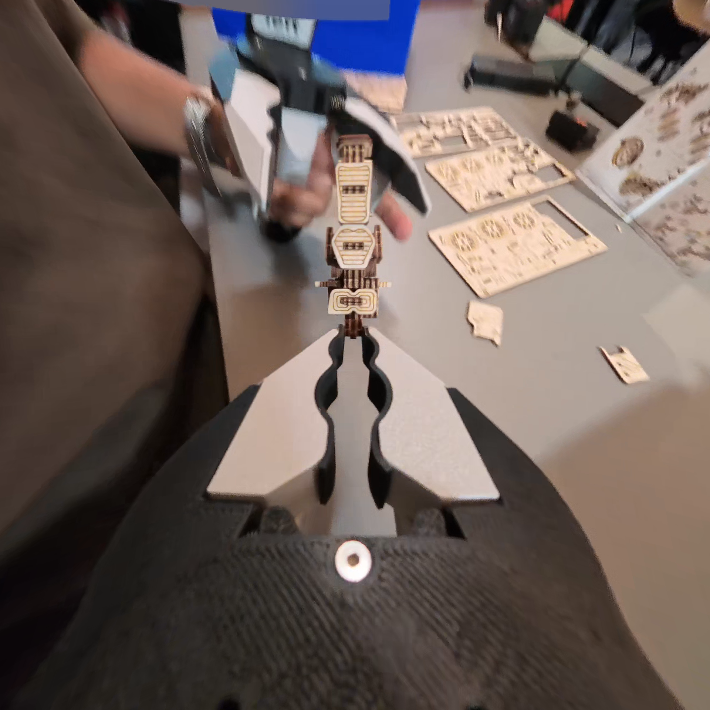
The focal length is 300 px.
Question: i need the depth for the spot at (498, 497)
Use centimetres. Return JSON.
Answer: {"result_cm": 6.4}

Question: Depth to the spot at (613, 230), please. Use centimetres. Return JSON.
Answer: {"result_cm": 32.5}

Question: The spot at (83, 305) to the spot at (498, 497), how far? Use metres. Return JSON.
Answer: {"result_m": 0.239}

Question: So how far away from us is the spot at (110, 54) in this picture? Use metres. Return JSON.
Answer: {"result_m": 0.245}

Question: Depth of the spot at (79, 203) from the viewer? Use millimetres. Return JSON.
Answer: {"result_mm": 198}

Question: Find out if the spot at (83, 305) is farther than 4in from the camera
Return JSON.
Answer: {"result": true}

